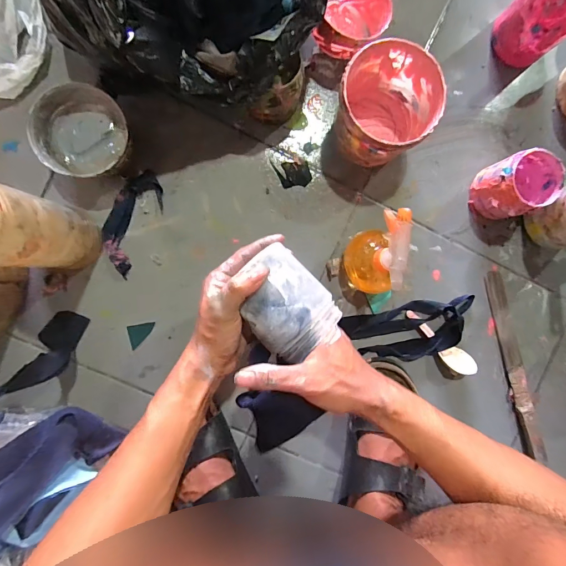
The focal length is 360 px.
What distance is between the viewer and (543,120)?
1.941 ft

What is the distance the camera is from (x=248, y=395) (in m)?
0.352

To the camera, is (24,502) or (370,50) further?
(370,50)

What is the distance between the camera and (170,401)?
1.095 feet

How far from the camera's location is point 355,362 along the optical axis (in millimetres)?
329

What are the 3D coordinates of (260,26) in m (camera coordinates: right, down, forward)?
(-0.024, -0.302, 0.425)

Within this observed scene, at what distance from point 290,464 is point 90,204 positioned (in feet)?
1.580

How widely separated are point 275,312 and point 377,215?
287 mm

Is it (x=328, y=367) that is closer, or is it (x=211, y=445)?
(x=328, y=367)

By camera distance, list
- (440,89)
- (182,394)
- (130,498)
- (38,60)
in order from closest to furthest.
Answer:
(130,498)
(182,394)
(440,89)
(38,60)

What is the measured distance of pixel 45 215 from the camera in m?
0.402

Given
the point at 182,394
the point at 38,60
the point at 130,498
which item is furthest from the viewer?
the point at 38,60

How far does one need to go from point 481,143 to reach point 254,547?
684 mm

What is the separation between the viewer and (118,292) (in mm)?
537

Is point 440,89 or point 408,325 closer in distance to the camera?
point 440,89

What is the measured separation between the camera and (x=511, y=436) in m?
0.548

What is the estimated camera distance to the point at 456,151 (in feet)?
2.069

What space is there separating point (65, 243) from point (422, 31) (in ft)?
1.980

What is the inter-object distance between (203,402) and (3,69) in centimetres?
50.6

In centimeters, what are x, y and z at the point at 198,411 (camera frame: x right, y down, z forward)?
(-7.6, 11.9, 34.4)

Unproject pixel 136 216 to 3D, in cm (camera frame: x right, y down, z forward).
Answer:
(-20.3, -9.4, 52.9)

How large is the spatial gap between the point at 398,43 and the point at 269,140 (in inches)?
8.50

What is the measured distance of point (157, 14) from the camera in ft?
1.409
